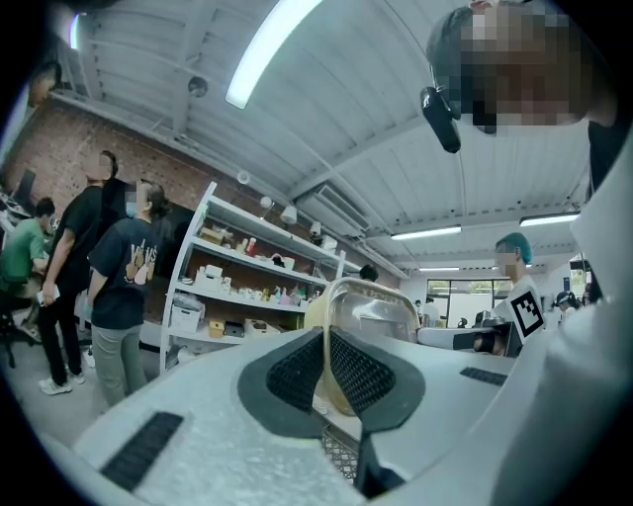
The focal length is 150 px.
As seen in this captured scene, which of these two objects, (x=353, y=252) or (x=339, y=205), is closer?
(x=339, y=205)

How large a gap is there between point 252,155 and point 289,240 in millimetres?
1371

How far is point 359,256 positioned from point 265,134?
3246 millimetres

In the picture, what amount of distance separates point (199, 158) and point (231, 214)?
1.055 meters

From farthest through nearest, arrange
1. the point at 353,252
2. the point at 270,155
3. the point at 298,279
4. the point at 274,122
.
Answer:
the point at 353,252, the point at 298,279, the point at 270,155, the point at 274,122

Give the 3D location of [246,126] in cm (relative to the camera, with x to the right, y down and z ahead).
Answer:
(-87.4, -150.0, 136.0)

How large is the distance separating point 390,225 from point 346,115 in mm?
2329

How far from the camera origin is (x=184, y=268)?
53.14 inches

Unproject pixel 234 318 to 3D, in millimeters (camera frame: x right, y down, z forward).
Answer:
(-1117, 864, 1712)

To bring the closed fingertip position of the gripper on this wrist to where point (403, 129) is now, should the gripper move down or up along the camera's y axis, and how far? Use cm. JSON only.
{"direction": "up", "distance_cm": 117.1}

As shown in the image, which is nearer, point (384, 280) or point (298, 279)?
point (298, 279)

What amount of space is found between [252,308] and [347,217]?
201.9 cm

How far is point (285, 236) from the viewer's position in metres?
1.758

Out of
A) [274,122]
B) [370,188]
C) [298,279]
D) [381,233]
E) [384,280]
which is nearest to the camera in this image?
[274,122]

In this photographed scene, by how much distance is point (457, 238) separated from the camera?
8.582ft

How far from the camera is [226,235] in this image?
1413mm

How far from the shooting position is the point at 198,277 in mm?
1071

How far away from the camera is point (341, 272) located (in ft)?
7.385

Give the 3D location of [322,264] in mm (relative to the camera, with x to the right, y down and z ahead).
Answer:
(49, 223, 2865)

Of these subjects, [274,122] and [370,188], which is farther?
[370,188]

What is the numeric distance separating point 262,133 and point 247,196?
34.71 inches

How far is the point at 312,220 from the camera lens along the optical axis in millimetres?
2624

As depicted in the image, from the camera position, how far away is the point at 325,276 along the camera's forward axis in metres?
2.908

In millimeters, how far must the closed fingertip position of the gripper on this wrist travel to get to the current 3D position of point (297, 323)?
2053

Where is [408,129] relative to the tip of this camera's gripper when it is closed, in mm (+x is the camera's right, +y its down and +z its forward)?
(770, -1138, 871)

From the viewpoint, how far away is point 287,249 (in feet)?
7.728

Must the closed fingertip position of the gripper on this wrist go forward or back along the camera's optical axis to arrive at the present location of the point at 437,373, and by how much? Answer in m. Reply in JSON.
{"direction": "back", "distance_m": 0.059}
